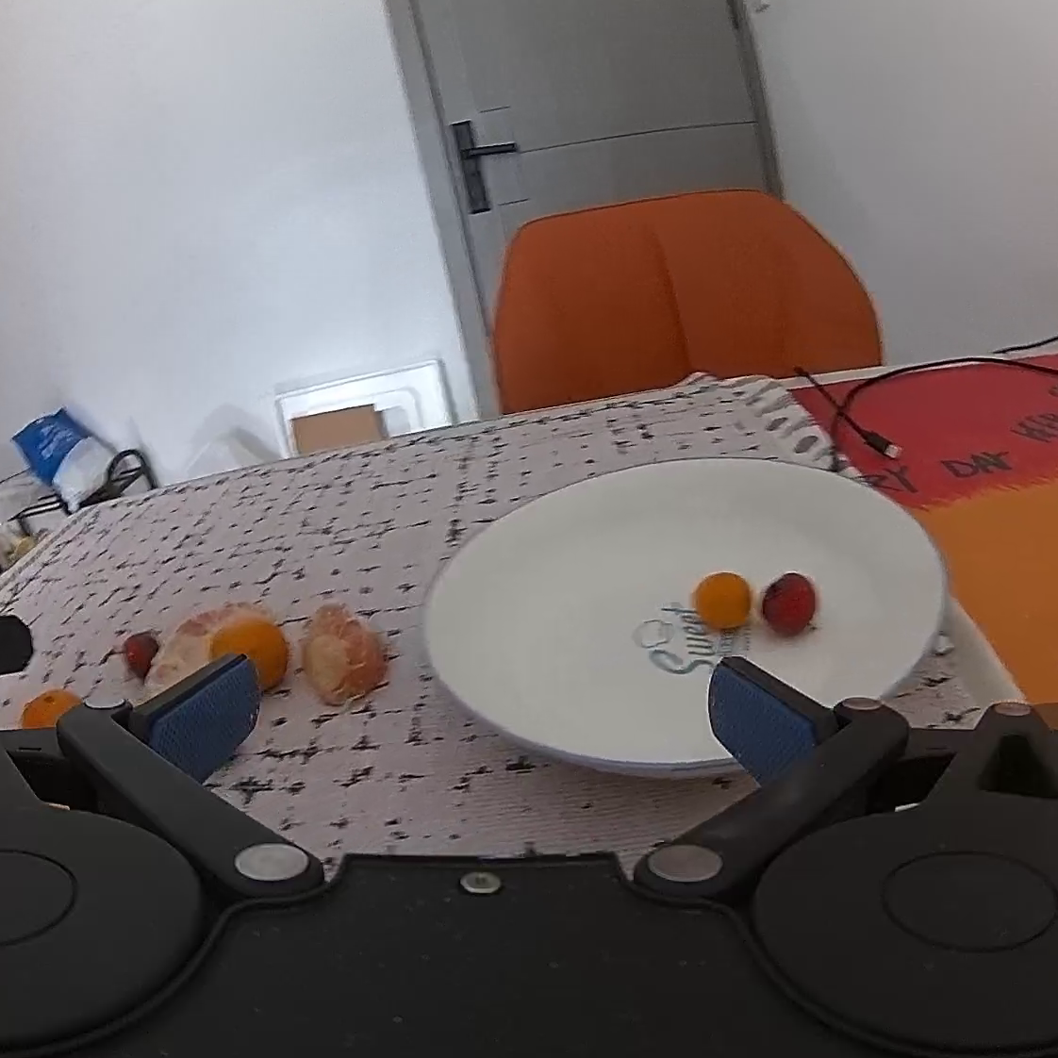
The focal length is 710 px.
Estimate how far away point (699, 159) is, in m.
1.570
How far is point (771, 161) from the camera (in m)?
1.550
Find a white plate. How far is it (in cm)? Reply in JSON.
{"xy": [562, 628], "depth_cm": 29.9}
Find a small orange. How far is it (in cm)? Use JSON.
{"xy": [724, 599], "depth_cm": 26.8}
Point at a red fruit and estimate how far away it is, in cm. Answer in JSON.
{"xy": [787, 607], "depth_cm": 25.3}
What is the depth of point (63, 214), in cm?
168.3
